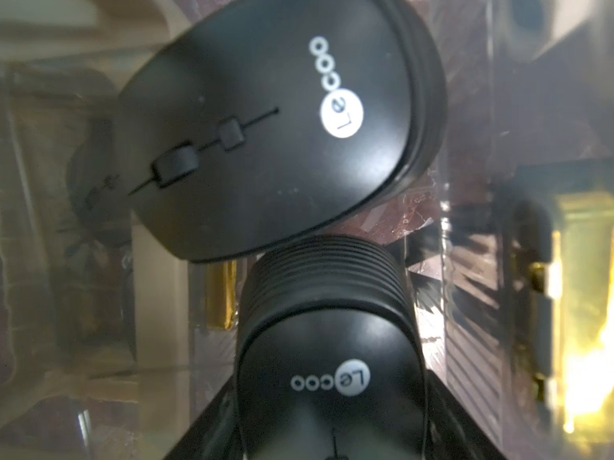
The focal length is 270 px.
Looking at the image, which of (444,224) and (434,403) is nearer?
(434,403)

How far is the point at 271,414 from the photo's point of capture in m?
0.07

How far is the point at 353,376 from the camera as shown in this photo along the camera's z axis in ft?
0.22

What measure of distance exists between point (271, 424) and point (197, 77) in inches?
3.23

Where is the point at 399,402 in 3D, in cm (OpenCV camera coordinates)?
(2.4, 4.1, 6.6)

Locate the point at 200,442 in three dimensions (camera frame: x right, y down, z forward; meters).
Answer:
(-0.023, 0.044, 0.061)

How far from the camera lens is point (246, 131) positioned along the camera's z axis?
0.06 meters

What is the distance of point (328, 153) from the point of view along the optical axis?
6.0cm

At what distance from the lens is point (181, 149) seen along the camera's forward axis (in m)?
0.07

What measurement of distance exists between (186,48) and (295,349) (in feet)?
0.24

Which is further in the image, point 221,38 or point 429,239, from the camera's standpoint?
point 429,239

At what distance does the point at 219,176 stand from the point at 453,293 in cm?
17.7

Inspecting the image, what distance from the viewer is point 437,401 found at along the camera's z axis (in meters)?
0.07

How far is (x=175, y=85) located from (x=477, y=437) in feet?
0.34

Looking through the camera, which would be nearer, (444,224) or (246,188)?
(246,188)

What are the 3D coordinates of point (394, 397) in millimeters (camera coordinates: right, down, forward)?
(22, 40, 66)

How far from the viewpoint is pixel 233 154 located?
65 mm

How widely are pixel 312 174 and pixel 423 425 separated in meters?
0.07

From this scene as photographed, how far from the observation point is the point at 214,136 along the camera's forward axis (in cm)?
6.6

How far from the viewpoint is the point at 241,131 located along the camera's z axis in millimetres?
63
